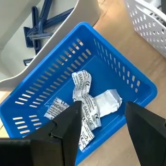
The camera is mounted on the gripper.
* **hand-frame displacement to the blue tray at (135, 79):** 3.5 centimetres right, then 0.9 centimetres up, then 4.5 centimetres forward
